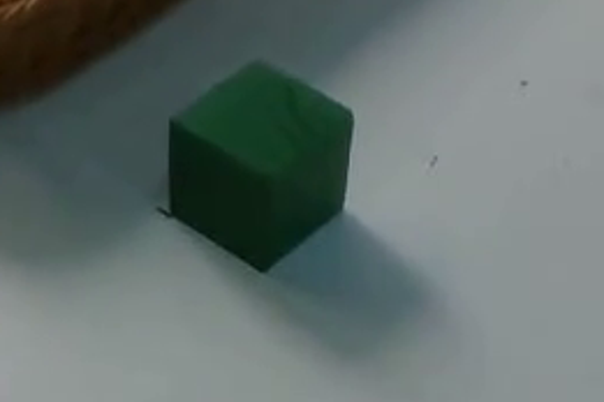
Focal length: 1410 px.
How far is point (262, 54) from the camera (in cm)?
62.1
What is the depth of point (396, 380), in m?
0.499
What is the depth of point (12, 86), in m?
0.591
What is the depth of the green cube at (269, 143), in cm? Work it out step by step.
Actual span ≈ 6.6 cm
Endpoints: (210, 237), (306, 87)
Span in pixels = √((306 - 210)² + (237 - 87)²) = 178 px
Depth = focal length × actual span / span in pixels = 1410 × 6.6 / 178 = 52.3 cm
